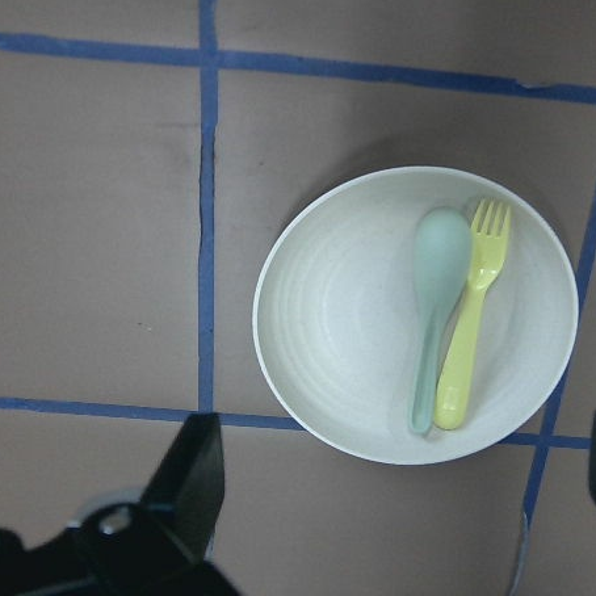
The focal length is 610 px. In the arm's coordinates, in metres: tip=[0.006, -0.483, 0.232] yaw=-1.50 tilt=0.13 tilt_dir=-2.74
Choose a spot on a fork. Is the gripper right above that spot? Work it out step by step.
Fork: pixel (491, 221)
Where the gripper would land: (370, 218)
Offset right in the image ≈ 0.071 m
Offset up in the image ≈ 0.000 m
Image right, in the arm's axes = (cos(yaw), sin(yaw)) = (cos(-1.50), sin(-1.50)) = (0.071, -0.997)
Image up, in the arm's axes = (-sin(yaw), cos(yaw)) = (0.997, 0.071)
Move = offset right · image right + offset up · image up = 0.071 · (0.071, -0.997) + 0.000 · (0.997, 0.071) = (0.005, -0.071) m
New position = tip + move = (0.006, -0.483) + (0.005, -0.071) = (0.011, -0.554) m
Length of the move = √(0.005² + (-0.071)²) = 0.071 m
Lined up (within 0.02 m)? 0.071 ≥ 0.02, so no
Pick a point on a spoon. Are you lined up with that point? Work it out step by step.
Spoon: pixel (443, 238)
Where the gripper would land: (370, 218)
Offset right in the image ≈ 0.043 m
Offset up in the image ≈ -0.012 m
Image right, in the arm's axes = (cos(yaw), sin(yaw)) = (cos(-1.50), sin(-1.50)) = (0.071, -0.997)
Image up, in the arm's axes = (-sin(yaw), cos(yaw)) = (0.997, 0.071)
Move = offset right · image right + offset up · image up = 0.043 · (0.071, -0.997) + (-0.012) · (0.997, 0.071) = (-0.009, -0.044) m
New position = tip + move = (0.006, -0.483) + (-0.009, -0.044) = (-0.003, -0.527) m
Length of the move = √((-0.009)² + (-0.044)²) = 0.045 m
Lined up (within 0.02 m)? 0.045 ≥ 0.02, so no
